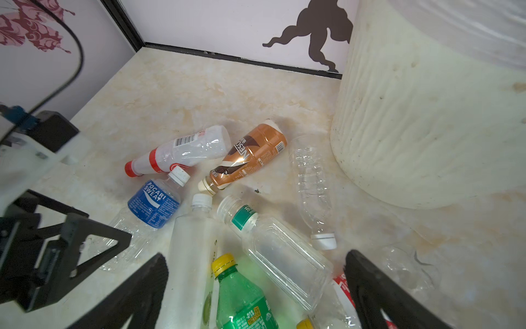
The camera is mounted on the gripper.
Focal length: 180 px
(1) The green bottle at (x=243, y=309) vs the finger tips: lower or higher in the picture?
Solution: In the picture, the green bottle at (x=243, y=309) appears lower than the finger tips.
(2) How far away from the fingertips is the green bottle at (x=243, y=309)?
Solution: Distance is 5.9 in.
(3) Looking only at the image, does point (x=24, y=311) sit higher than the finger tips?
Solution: No.
